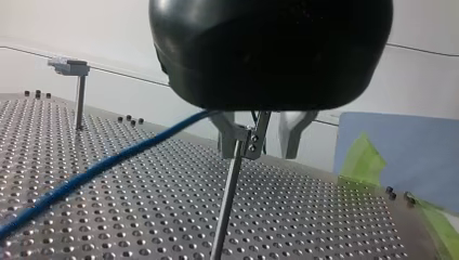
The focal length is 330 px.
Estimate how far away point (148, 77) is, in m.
1.197
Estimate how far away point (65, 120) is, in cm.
59.2
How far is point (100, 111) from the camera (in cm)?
71.8
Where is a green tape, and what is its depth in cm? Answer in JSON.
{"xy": [364, 165], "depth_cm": 61.6}
